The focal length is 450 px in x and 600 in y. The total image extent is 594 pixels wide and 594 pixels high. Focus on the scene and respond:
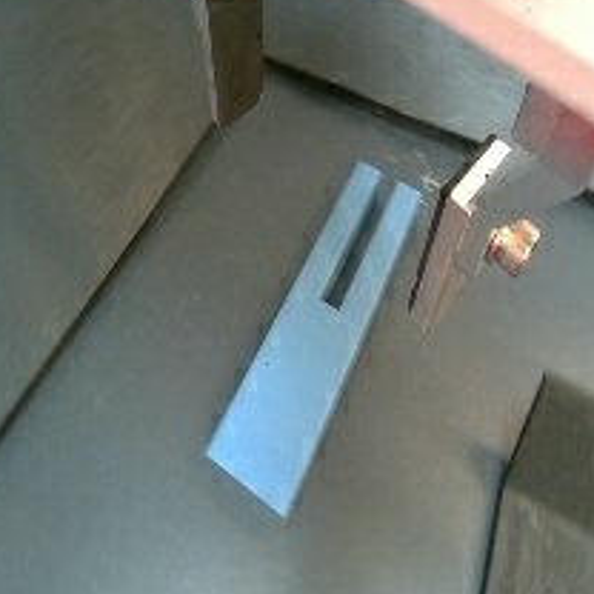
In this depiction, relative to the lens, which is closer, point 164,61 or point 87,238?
point 87,238

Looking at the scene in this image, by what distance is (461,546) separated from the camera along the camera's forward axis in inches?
7.42

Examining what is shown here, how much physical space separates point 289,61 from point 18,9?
0.161 meters

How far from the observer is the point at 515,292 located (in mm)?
241

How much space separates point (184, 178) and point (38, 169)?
0.271 ft

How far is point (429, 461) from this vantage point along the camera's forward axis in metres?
0.203

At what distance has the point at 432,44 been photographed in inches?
10.78

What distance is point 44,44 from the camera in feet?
0.701

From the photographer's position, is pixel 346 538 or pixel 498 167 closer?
pixel 498 167

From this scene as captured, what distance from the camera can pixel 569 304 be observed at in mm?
238

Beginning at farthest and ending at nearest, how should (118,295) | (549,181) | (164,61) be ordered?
(164,61) → (118,295) → (549,181)

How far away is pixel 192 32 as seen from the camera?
0.894ft

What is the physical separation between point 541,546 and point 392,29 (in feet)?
0.751

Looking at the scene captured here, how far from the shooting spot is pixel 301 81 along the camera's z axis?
31.1cm

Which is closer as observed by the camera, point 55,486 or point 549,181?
point 549,181

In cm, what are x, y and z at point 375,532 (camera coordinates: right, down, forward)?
(3.3, 7.5, 19.1)

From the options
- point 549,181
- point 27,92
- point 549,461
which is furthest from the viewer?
point 27,92

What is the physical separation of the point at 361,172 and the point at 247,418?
0.125 m

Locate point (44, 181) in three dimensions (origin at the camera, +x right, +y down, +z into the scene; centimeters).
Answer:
(-12.2, -4.2, 21.3)

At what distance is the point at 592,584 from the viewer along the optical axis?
177mm

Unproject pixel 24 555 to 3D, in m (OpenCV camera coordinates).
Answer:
(-0.113, 0.080, 0.185)

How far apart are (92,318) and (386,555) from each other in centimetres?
16.6

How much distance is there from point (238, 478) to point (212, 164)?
0.502 ft
